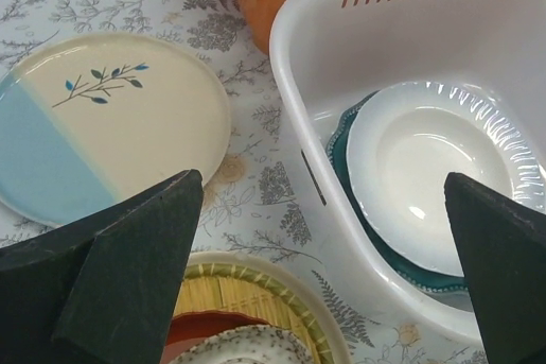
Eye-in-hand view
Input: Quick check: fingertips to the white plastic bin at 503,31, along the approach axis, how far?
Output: 29.5cm.
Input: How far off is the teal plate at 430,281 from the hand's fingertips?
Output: Looks like 21.6cm.
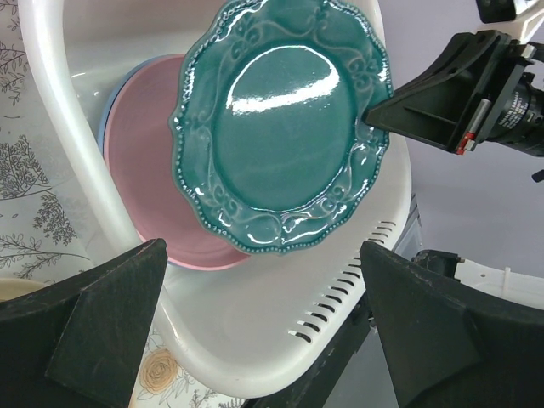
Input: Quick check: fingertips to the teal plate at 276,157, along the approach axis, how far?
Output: 12.0cm.
